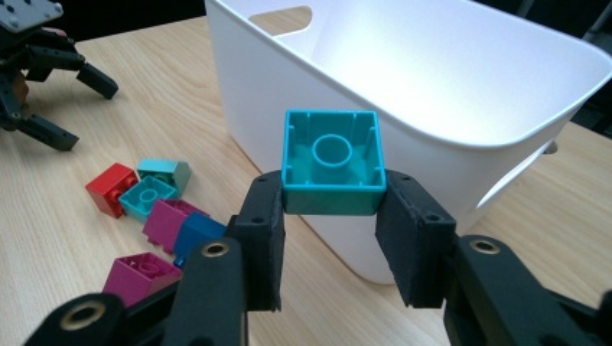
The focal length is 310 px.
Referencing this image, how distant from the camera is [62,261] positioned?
0.229 meters

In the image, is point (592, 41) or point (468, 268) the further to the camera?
point (592, 41)

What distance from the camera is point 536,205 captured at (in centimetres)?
30.4

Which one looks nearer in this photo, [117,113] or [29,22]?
[29,22]

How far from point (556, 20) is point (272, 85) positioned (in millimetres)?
2131

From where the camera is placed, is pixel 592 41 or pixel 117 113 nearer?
pixel 117 113

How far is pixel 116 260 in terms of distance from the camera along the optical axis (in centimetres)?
20.1

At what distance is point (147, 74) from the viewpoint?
41.8cm

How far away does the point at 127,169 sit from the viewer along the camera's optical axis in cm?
25.6

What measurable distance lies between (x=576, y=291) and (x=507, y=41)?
0.663ft

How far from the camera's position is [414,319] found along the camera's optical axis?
0.719 ft

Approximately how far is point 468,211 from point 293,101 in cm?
11.4

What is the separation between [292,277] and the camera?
23.4 centimetres

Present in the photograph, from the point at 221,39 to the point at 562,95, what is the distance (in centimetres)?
24.8

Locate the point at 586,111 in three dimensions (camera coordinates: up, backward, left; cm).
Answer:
(33.0, -168.0, -151.6)

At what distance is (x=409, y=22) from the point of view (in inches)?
11.69

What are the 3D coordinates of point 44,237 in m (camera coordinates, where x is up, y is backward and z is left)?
(-0.050, -0.241, 0.203)
